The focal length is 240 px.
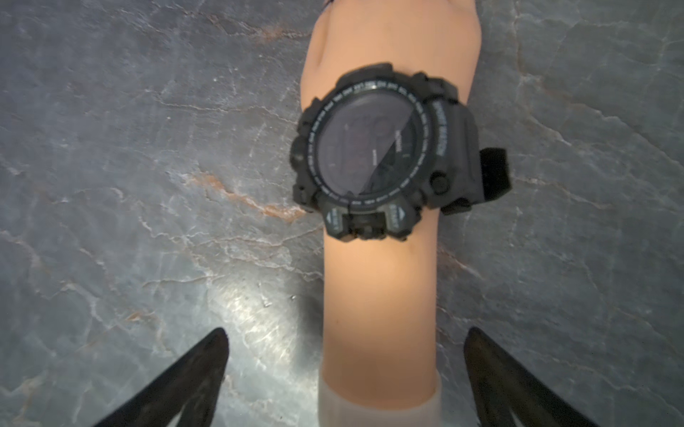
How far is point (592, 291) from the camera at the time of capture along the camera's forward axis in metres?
0.11

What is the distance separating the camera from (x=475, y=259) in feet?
0.40

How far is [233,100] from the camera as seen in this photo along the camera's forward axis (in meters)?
0.15

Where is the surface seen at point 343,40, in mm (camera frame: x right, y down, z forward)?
(0, -61, 94)

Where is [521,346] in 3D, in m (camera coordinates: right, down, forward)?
(0.083, 0.061, 0.112)

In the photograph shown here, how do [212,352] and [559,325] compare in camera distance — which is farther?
[559,325]

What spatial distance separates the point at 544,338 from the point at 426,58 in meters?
0.13

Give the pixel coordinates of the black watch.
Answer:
(369, 147)

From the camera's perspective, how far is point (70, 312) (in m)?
0.15

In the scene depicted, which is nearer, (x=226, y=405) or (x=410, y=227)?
(x=410, y=227)

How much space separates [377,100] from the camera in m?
0.08

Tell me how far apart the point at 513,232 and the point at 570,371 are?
62 mm

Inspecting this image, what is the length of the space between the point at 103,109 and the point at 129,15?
0.07m

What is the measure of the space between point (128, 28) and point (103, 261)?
15.8cm

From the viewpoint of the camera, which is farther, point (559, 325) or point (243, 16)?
point (243, 16)

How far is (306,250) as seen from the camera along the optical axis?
13.4 centimetres

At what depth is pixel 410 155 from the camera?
0.236ft

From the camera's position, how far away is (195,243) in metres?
0.14
